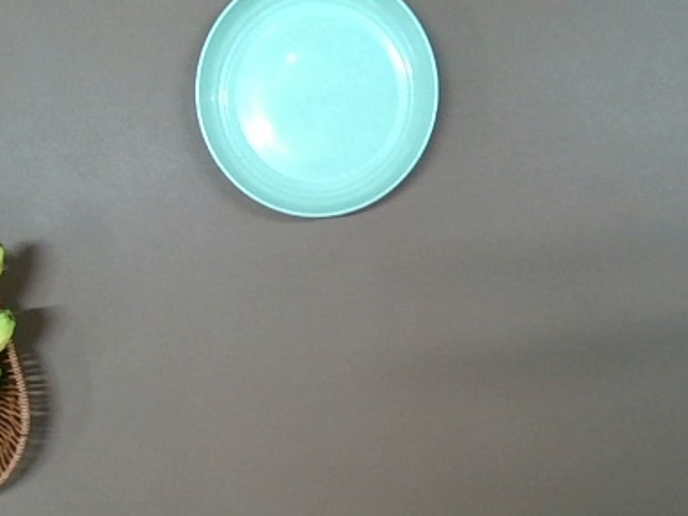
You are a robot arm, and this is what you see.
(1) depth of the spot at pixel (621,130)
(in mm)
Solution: ~615 millimetres.
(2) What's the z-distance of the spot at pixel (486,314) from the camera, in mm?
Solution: ~623 millimetres.
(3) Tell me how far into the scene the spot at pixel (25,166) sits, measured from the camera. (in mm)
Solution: ~597 millimetres.
